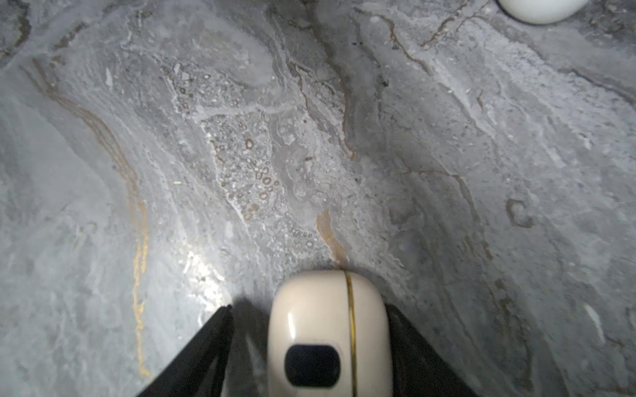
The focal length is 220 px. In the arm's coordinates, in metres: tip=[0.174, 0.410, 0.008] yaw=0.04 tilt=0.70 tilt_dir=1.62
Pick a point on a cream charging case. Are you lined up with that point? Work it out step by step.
Cream charging case: pixel (328, 330)
Spot straight below the gripper: (304, 319)
Gap right in the image: about 0.009 m
Gap up in the image: about 0.002 m
Image right, in the arm's axes = (cos(yaw), sin(yaw)) = (cos(0.04), sin(0.04)) = (0.999, 0.040)
Image up, in the arm's axes = (-sin(yaw), cos(yaw)) = (-0.040, 0.999)
Move = gap right * image right + gap up * image up = 0.009 * (0.999, 0.040) + 0.002 * (-0.040, 0.999) = (0.009, 0.002) m
Target = tip + move = (0.174, 0.410) + (0.009, 0.002) = (0.183, 0.412) m
Length of the move = sqrt(0.009^2 + 0.002^2) = 0.009 m
Lined up (within 0.02 m)? 0.009 < 0.02, so yes
